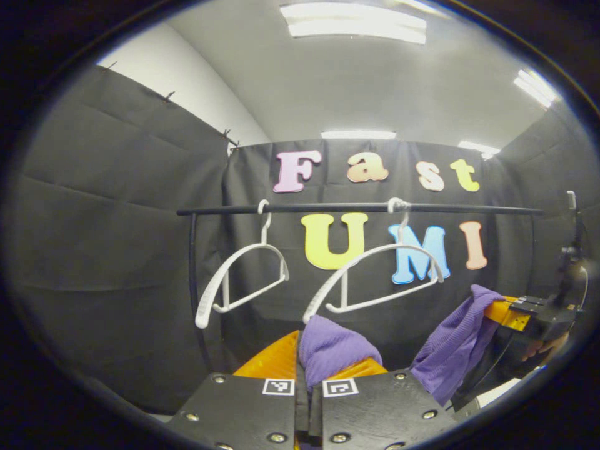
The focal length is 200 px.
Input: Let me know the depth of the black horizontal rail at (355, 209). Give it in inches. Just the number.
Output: 14.3
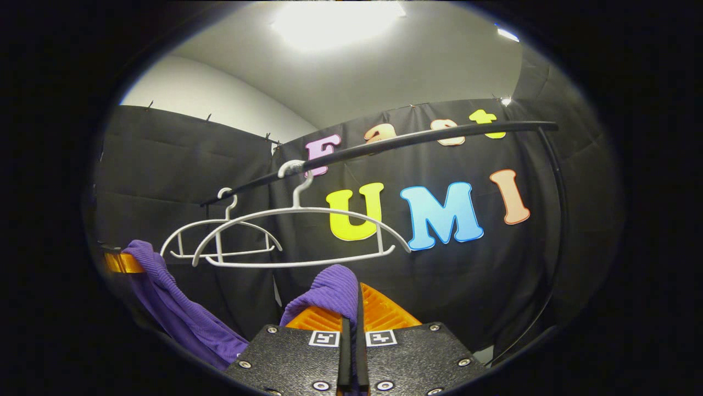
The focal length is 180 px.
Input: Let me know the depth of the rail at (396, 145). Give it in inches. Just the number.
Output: 8.8
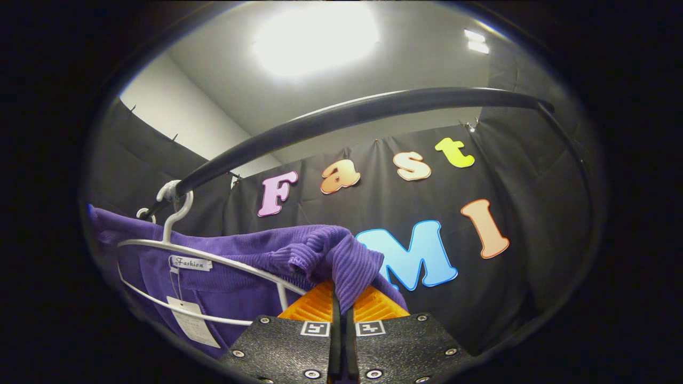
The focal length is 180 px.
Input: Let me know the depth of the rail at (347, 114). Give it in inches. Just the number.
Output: 3.5
